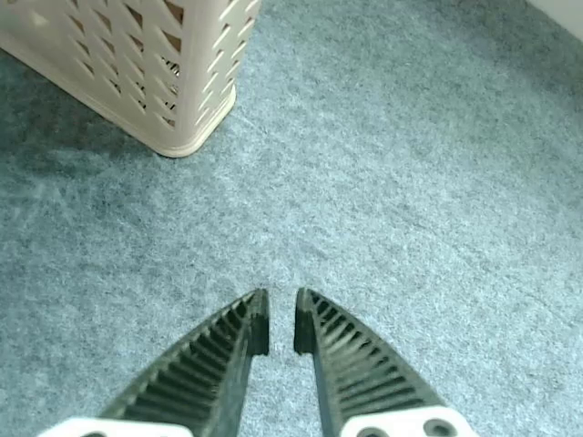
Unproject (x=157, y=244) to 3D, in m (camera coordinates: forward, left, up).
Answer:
(0.230, 0.080, -0.014)

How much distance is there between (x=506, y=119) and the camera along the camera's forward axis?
33.9cm

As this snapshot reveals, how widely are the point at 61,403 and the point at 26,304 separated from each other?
2.01 inches

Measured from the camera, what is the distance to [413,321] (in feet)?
0.86

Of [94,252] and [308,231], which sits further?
[308,231]

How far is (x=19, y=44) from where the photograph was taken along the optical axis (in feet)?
0.75

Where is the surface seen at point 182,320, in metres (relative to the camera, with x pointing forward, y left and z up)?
(0.222, 0.063, -0.055)

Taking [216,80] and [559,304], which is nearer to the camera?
[216,80]

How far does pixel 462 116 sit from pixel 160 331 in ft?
0.88

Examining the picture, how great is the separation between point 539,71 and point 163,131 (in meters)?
0.33

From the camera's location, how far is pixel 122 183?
0.23 meters

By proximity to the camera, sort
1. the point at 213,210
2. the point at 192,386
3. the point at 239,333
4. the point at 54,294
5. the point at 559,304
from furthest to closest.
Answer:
the point at 559,304 > the point at 213,210 > the point at 54,294 > the point at 239,333 > the point at 192,386

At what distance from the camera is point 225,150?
258 millimetres

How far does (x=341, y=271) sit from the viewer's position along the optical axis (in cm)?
25.8

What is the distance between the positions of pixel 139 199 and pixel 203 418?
177mm

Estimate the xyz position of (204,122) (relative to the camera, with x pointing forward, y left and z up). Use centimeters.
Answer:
(24.6, 5.7, 5.8)

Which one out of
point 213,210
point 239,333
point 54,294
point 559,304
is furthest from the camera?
point 559,304

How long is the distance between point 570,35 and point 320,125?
0.973 feet

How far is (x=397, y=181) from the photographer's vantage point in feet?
0.95

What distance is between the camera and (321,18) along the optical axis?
12.26 inches

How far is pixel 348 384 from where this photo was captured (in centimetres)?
8.8

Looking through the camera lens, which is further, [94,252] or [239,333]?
[94,252]

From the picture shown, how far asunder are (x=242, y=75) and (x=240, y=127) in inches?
1.54
